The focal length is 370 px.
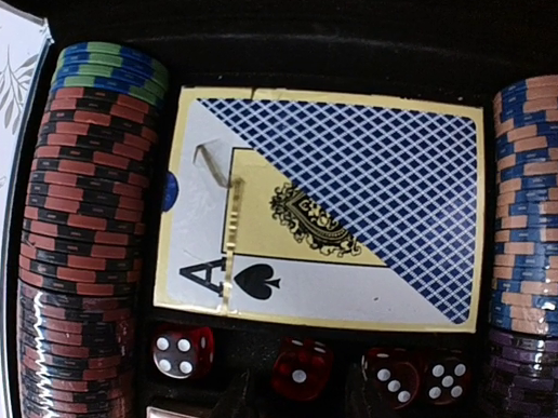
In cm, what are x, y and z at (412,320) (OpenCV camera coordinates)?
(3.5, 2.9, 8.9)

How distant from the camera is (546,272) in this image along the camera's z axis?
0.073m

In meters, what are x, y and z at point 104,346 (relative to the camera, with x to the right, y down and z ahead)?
(-0.048, 0.038, 0.089)

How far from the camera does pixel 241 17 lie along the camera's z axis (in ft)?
0.293

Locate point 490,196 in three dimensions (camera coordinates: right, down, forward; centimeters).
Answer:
(6.0, -0.3, 9.3)

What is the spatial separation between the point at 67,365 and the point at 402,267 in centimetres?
9.4

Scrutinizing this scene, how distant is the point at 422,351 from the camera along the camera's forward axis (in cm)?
9.4

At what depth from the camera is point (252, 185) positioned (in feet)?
0.321

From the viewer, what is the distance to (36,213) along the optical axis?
3.35 inches

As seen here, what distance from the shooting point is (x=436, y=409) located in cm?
9.1

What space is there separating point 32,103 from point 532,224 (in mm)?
155

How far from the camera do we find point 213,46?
93 mm

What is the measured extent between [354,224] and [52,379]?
93 mm

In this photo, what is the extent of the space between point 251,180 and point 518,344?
0.083m

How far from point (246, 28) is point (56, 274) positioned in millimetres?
81

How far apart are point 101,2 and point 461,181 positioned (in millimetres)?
119

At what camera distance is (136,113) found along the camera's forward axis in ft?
0.315

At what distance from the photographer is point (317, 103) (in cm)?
9.8
